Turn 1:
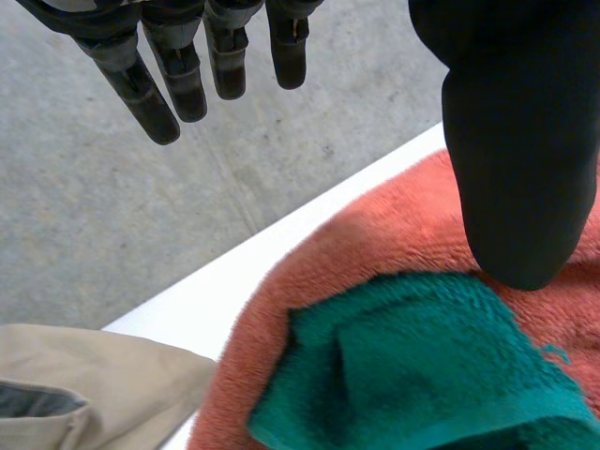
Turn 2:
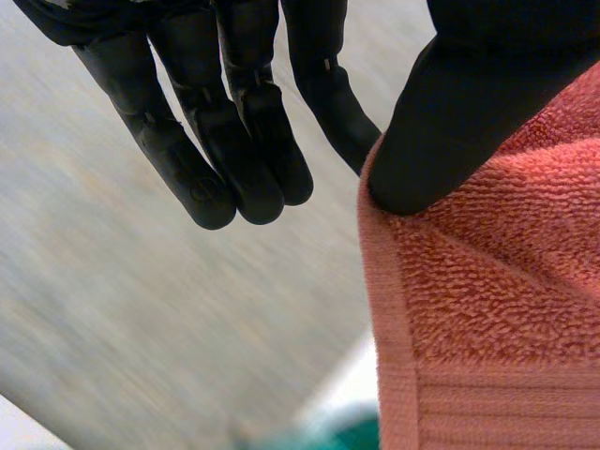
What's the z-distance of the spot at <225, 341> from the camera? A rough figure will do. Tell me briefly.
Looks like 0.53 m.
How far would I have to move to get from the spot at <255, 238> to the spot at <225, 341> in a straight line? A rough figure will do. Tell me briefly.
Around 0.15 m, point to point.
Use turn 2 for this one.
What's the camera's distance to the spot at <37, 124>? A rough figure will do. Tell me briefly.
0.48 m.
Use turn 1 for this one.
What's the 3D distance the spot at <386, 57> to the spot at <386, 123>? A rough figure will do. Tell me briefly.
I get 0.14 m.
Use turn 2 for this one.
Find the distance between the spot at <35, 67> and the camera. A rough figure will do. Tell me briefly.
0.48 m or so.
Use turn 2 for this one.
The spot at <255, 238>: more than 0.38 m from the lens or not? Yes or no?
yes
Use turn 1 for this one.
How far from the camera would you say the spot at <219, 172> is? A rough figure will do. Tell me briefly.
Estimated at 0.66 m.
